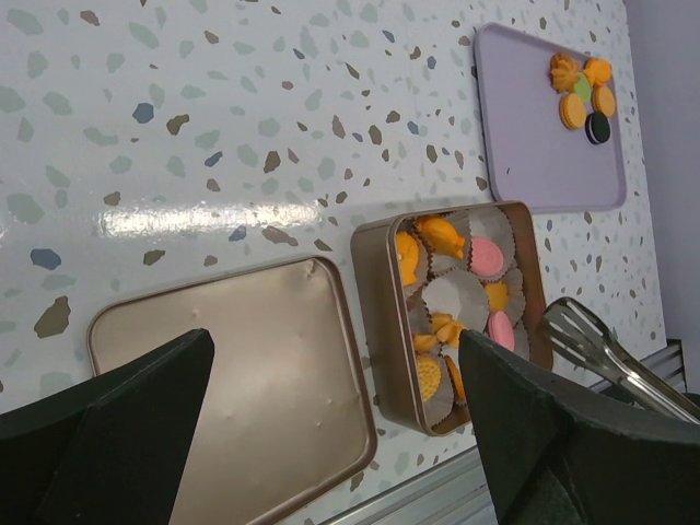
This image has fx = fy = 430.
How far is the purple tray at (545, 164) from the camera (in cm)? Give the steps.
Actual span ≈ 22.4 cm
Edge pixels: (542, 40), (559, 211)
Span in pixels = √((559 − 542)² + (211 − 40)²) = 172 px
Distance from the camera = focal length × actual span ÷ span in pixels = 430 × 22.4 ÷ 172 = 56.0 cm
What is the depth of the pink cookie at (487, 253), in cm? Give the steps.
Actual span ≈ 4.1 cm
Edge pixels: (486, 277), (488, 239)
Span in pixels = √((488 − 486)² + (277 − 239)²) = 38 px
Distance from the camera = focal length × actual span ÷ span in pixels = 430 × 4.1 ÷ 38 = 46.4 cm
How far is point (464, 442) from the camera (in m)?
0.43
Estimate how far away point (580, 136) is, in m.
0.59
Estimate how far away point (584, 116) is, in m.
0.59
